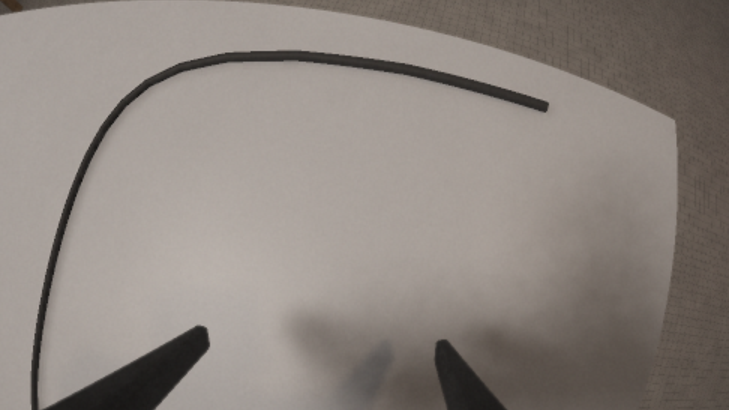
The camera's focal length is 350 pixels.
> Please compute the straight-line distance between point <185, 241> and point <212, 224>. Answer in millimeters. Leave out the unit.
17
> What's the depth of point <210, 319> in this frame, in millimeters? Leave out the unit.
146
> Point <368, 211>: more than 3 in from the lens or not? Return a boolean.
True
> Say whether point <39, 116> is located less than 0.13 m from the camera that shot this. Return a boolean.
False
